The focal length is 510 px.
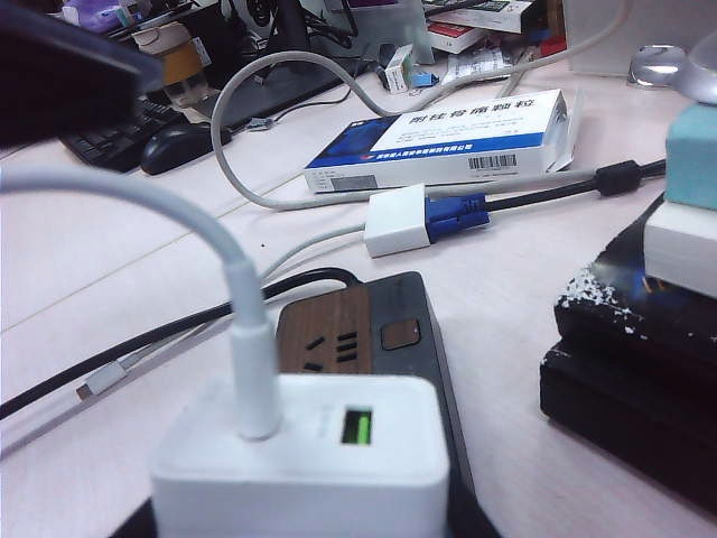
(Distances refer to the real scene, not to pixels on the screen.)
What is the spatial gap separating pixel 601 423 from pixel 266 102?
65.4 cm

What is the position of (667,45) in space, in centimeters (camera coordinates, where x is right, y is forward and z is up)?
(23.2, 39.2, 17.0)

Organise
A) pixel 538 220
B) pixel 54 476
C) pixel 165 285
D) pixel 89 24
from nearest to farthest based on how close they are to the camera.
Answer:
pixel 54 476 → pixel 538 220 → pixel 165 285 → pixel 89 24

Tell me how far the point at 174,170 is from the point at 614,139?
0.48m

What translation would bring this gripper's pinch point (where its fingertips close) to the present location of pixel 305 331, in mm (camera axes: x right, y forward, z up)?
(-18, 131, 9)

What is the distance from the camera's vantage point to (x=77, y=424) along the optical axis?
274 millimetres

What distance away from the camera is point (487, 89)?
516 millimetres

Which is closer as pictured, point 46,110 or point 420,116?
point 46,110

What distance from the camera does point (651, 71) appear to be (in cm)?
39.8

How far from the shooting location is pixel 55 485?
24.1 cm

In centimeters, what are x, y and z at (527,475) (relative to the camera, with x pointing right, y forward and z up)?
(5.6, 17.8, -7.3)

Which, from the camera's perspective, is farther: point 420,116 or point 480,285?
point 420,116

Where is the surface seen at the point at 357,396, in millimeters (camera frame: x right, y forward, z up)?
(-1, 90, -23)

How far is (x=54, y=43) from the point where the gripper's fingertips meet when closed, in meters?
0.10

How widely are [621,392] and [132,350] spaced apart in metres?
0.25

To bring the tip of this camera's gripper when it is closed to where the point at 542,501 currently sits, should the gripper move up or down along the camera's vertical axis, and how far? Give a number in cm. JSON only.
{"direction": "down", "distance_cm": 4.0}

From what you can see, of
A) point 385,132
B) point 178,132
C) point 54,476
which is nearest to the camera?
point 54,476

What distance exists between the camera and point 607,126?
1.223 ft

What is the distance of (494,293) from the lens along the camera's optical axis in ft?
0.86

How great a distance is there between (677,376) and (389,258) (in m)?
0.19

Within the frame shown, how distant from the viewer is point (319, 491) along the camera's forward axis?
71 mm

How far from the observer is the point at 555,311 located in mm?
176

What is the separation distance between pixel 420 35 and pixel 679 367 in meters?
0.58

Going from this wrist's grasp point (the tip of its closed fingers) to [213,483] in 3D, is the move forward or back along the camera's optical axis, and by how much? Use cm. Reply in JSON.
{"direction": "back", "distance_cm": 2.3}

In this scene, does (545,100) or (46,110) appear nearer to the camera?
(46,110)

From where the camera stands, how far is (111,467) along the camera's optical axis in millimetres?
240

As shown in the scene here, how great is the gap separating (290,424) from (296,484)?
1.2 centimetres
